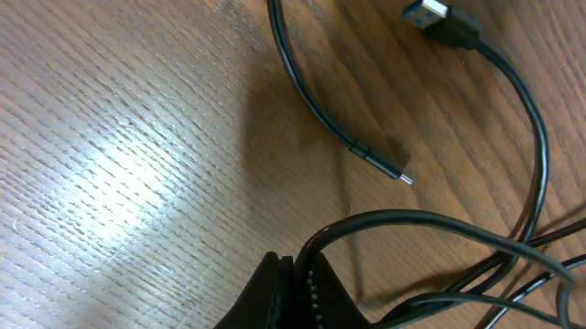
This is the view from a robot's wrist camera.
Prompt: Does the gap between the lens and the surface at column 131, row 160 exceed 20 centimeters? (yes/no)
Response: No

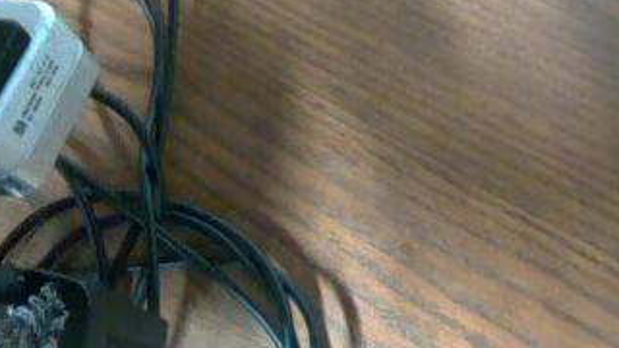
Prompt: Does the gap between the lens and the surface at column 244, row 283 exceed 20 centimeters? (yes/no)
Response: Yes

